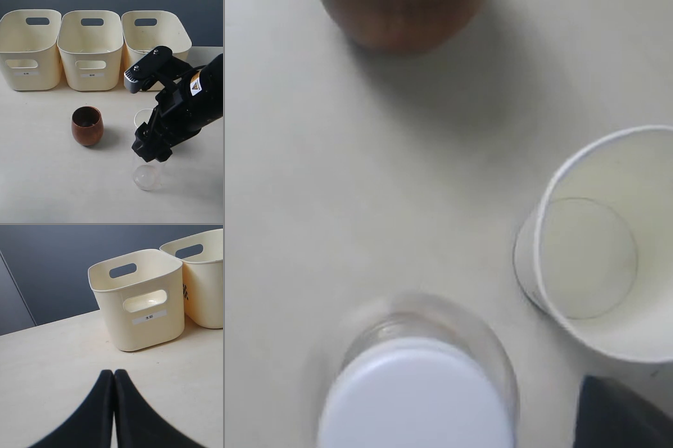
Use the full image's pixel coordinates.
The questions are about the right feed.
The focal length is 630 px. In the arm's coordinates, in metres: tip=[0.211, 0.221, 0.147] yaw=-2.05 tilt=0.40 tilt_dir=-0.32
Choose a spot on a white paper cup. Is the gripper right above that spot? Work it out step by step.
White paper cup: at (652, 245)
Where the gripper would land: (391, 415)
Offset right in the image ≈ 0.101 m
Offset up in the image ≈ 0.041 m
Image right, in the arm's axes = (cos(yaw), sin(yaw)) = (cos(-2.05), sin(-2.05)) = (-0.461, -0.887)
Image up, in the arm's axes = (-sin(yaw), cos(yaw)) = (0.887, -0.461)
Move = offset right * image right + offset up * image up = 0.101 * (-0.461, -0.887) + 0.041 * (0.887, -0.461) = (-0.010, -0.108) m
Goal = tip + move = (0.211, 0.221) + (-0.010, -0.108) = (0.201, 0.113) m
Length of the move = sqrt((-0.010)^2 + (-0.108)^2) = 0.108 m
Lined up (within 0.02 m)? 0.108 >= 0.02, so no
